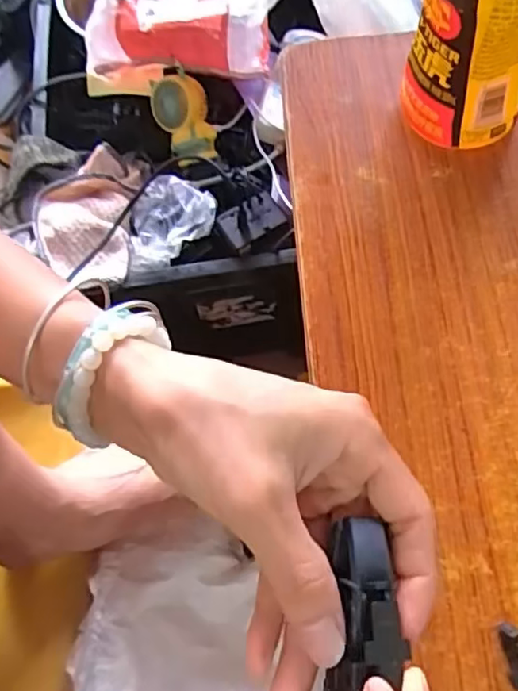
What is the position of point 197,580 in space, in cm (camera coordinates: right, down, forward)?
(-5.0, 19.3, 55.4)

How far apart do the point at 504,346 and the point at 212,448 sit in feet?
0.57

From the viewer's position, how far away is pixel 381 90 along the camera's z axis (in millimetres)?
364

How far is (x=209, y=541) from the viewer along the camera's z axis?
0.56 m

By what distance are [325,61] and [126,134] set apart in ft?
1.67

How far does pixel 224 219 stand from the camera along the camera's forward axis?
660 mm

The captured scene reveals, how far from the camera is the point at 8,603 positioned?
490mm

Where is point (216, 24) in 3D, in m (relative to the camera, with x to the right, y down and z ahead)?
(-0.047, -0.356, 0.658)

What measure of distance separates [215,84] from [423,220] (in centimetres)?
52.2

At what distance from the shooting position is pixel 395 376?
0.31 meters

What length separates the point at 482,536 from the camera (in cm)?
28.2

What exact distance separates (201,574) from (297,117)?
385 millimetres

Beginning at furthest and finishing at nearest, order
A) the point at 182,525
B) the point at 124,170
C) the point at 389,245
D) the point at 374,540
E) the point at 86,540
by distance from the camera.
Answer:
1. the point at 124,170
2. the point at 182,525
3. the point at 86,540
4. the point at 389,245
5. the point at 374,540

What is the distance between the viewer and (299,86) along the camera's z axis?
37.5 centimetres

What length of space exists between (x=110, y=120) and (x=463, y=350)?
661 millimetres

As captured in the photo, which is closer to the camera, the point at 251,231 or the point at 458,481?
the point at 458,481

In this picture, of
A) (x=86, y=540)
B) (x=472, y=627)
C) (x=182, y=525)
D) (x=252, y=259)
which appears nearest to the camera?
(x=472, y=627)

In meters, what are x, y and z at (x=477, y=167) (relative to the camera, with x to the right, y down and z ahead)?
(0.127, -0.103, 0.346)

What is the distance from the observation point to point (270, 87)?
0.78m

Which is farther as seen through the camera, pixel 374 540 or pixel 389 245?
pixel 389 245

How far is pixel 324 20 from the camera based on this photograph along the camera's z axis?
1.518 feet

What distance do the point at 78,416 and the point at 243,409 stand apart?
7.8 centimetres

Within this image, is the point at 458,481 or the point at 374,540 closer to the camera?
the point at 374,540
